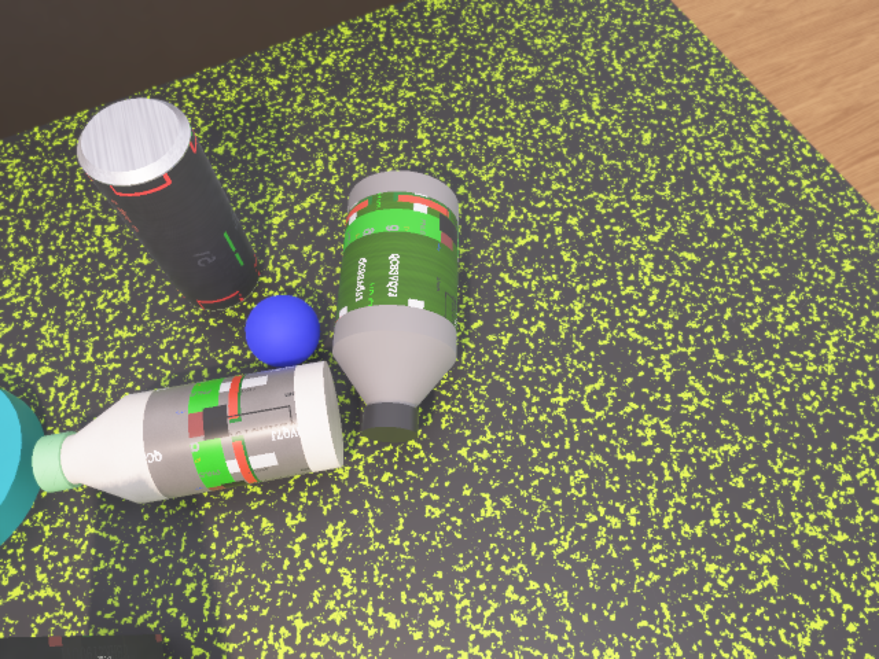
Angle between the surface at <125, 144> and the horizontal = 0°
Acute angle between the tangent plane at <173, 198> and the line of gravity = 0°
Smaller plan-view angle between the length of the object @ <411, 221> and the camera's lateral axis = 89°
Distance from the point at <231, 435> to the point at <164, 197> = 12 centimeters
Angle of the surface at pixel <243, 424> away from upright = 75°
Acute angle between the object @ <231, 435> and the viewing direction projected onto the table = 81°
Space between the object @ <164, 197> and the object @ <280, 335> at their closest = 2 centimeters
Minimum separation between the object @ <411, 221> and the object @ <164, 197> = 6 centimeters
